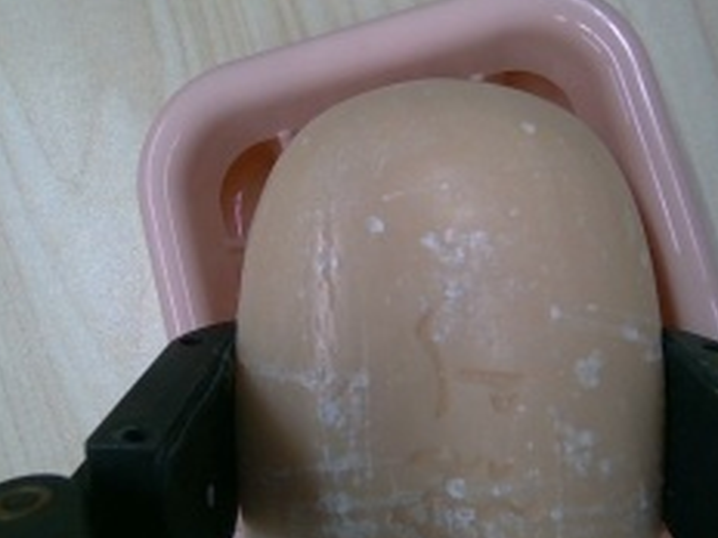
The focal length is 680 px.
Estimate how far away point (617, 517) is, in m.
0.08
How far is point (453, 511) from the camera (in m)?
0.07
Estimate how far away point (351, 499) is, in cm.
7.5
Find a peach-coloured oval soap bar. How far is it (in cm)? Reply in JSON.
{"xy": [453, 378], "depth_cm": 7.4}
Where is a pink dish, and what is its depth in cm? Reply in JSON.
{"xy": [530, 35], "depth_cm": 10.7}
